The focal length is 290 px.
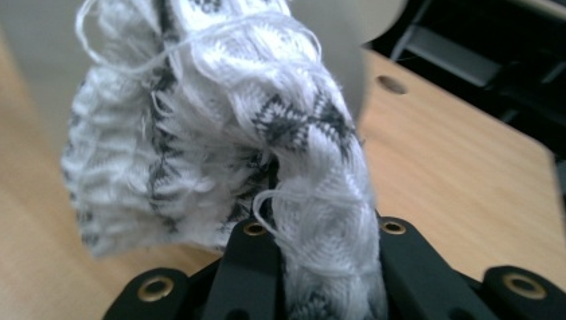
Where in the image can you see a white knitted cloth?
[221, 125]

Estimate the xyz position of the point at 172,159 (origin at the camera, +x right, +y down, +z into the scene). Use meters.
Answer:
(-0.029, 0.000, 0.076)

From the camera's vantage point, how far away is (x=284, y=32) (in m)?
0.061

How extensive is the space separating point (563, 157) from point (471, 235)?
61.60 inches

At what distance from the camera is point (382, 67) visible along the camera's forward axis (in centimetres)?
48.3

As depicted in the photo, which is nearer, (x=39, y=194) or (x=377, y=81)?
(x=39, y=194)

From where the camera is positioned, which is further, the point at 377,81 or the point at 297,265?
the point at 377,81

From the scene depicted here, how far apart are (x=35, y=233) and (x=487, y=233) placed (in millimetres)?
356

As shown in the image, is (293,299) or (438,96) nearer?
(293,299)

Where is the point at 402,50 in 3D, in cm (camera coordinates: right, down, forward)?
(77.1, -70.6, 187.1)

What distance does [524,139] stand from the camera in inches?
17.61

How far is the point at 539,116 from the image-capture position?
1.280 m

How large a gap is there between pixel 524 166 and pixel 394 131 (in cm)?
19.4

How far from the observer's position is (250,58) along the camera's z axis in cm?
5.8

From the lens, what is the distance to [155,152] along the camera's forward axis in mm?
76

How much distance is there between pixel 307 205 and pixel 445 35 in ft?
6.593

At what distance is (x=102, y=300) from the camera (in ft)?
0.509

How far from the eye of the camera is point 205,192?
0.264ft
